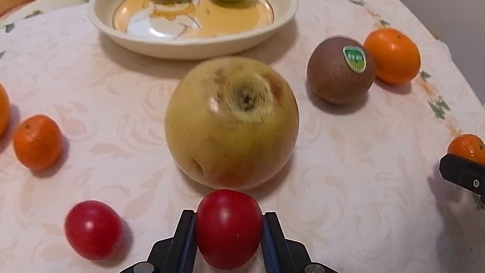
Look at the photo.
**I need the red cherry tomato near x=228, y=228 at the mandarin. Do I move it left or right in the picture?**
right

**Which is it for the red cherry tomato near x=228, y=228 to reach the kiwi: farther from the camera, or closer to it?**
farther

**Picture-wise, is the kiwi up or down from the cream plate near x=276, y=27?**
down

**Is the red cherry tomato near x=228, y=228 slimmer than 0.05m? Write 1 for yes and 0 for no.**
1

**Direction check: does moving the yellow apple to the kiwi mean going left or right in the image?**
right

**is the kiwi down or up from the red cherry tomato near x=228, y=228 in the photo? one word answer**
up

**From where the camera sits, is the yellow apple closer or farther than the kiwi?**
closer

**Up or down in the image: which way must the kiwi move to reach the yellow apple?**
down

